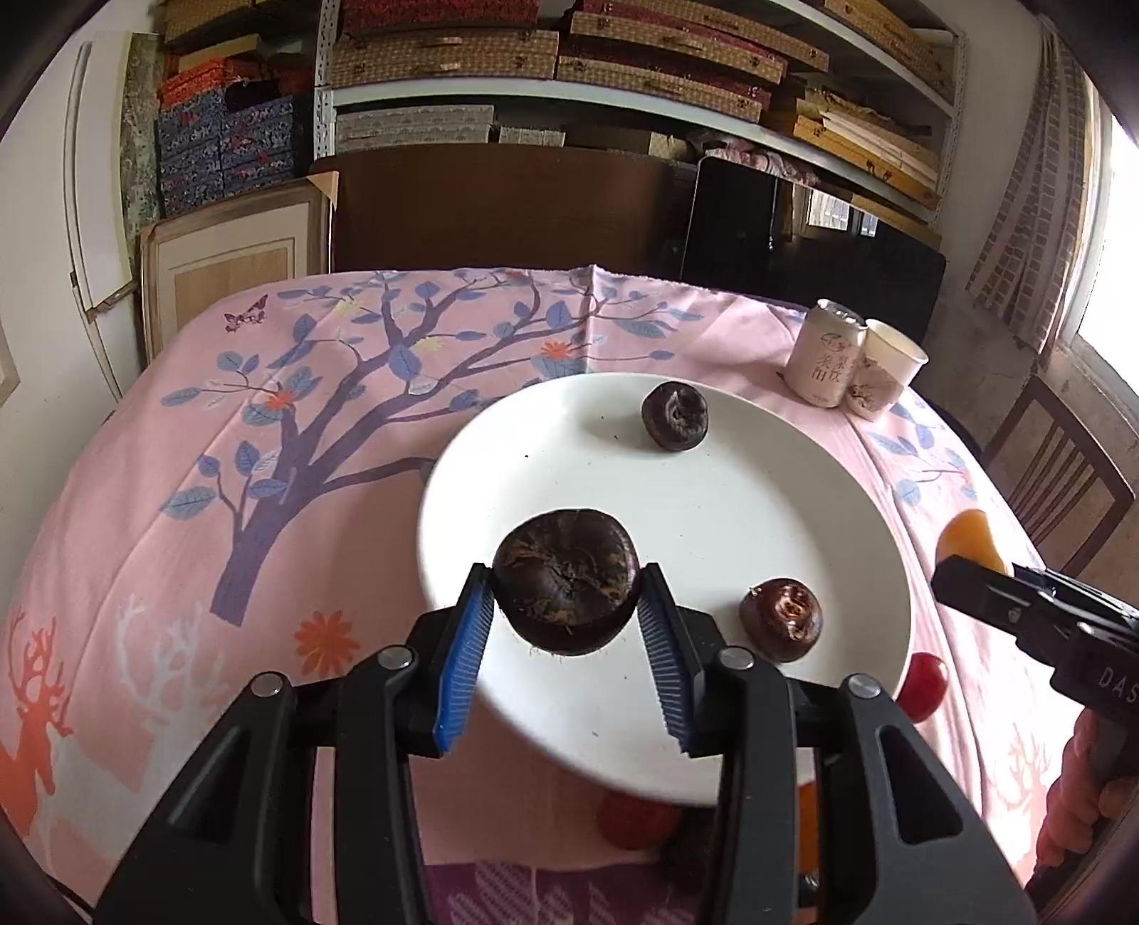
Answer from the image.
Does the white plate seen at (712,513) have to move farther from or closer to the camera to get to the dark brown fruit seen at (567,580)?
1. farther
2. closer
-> 2.
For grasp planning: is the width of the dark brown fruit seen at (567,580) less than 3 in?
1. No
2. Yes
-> 2.
